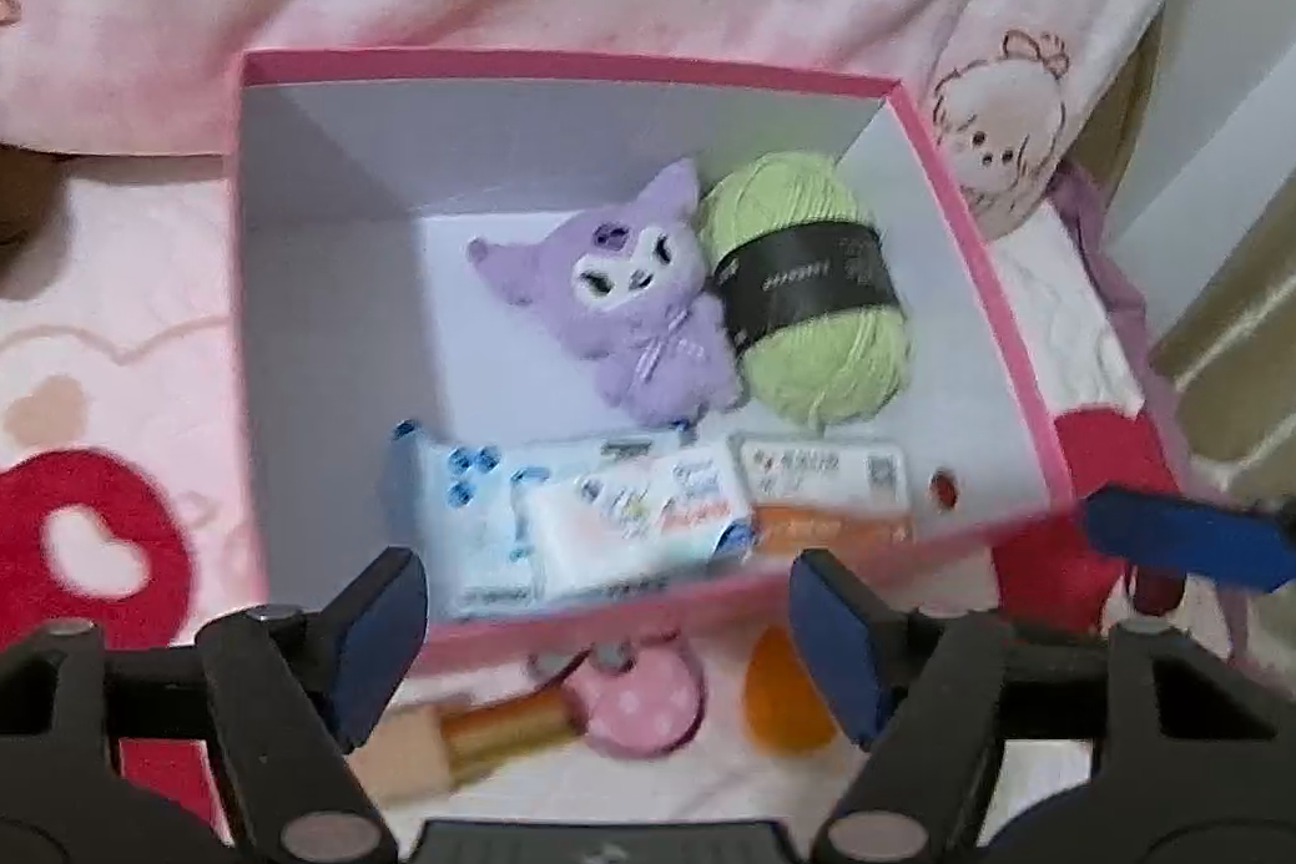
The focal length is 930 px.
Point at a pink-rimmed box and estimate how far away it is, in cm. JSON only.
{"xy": [371, 157], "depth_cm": 35.8}
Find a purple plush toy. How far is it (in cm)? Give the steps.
Position in the image: (620, 281)
Edges: (581, 212), (662, 424)
Size in the image = sqrt((662 - 581)**2 + (424 - 212)**2) = 227 px
Real size ~ 9.9 cm
Distance = focal length * real size / size in the image = 930 * 9.9 / 227 = 40.6 cm
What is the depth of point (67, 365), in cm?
33.4
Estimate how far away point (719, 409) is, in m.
0.393
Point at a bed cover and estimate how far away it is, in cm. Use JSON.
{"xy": [100, 343], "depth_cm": 34.2}
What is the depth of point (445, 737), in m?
0.310
